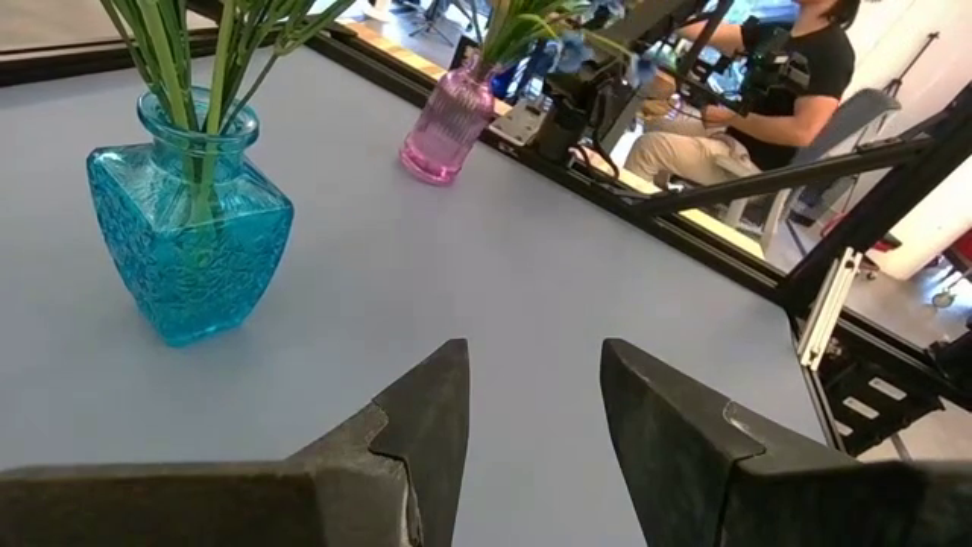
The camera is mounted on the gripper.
Q1. Please estimate the real-world length of the pink vase, taking its longest visible dimension.
Options: 5 inches | 7 inches | 2 inches | 3 inches
A1. 5 inches

Q2. Camera distance of the pink vase?
Options: 9 inches | 18 inches | 4 inches | 2 inches
A2. 18 inches

Q3. Does the pink vase measure less than 1 inch from side to side?
Options: No | Yes
A3. No

